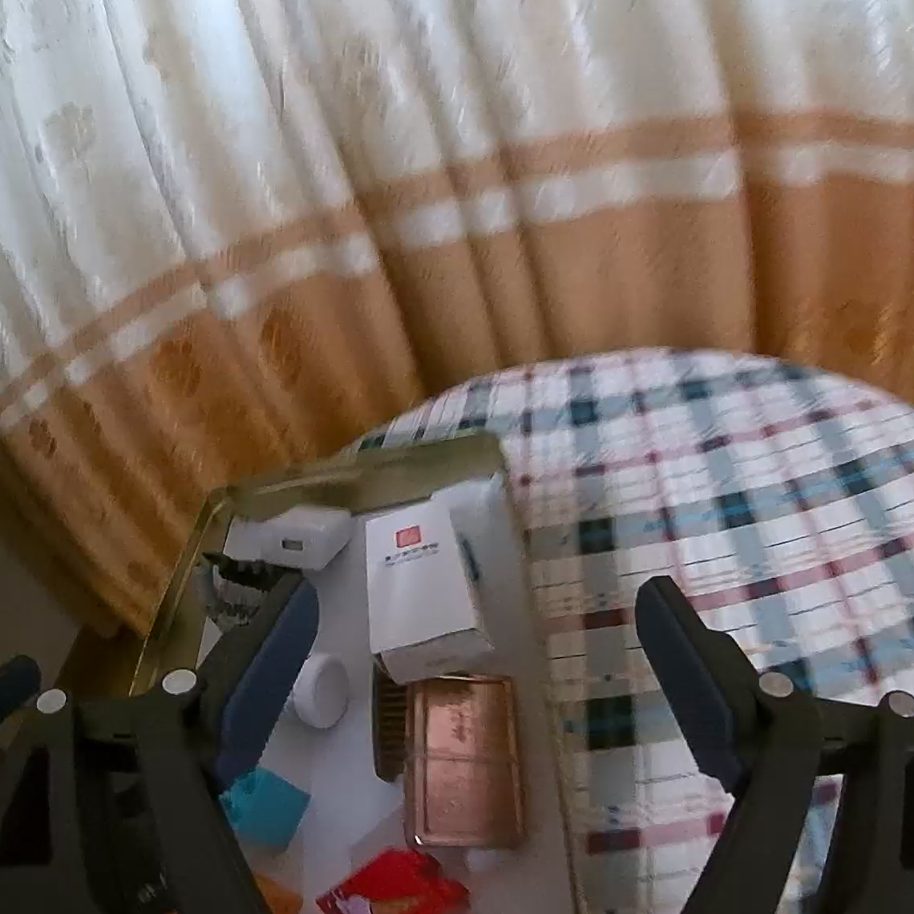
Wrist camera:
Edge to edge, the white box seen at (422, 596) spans 41 mm.
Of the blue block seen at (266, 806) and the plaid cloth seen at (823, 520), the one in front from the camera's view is the blue block.
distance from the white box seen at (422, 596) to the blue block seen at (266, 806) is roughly 116 mm
